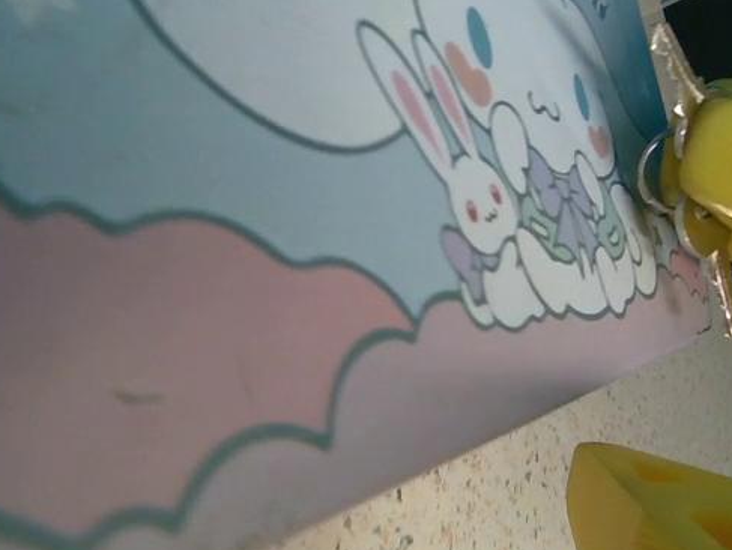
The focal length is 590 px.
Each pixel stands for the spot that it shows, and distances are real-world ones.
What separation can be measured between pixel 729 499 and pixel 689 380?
1.210 feet

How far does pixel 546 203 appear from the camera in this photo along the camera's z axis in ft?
0.262

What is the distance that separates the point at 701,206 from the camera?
10.1 centimetres

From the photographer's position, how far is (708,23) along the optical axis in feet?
2.218

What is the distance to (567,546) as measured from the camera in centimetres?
21.7

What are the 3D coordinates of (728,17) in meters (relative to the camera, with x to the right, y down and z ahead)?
(0.420, -0.299, 0.663)

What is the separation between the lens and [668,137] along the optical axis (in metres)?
0.100

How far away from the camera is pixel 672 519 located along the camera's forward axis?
66mm

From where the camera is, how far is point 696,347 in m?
0.426

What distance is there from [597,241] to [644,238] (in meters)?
0.022

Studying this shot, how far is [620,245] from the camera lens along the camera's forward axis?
0.096 m

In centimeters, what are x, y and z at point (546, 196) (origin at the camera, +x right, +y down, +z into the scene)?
(2.5, -1.1, 8.0)

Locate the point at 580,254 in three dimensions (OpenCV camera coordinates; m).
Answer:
(0.031, -0.003, 0.084)

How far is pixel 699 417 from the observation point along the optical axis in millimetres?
393

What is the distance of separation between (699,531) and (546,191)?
0.044m
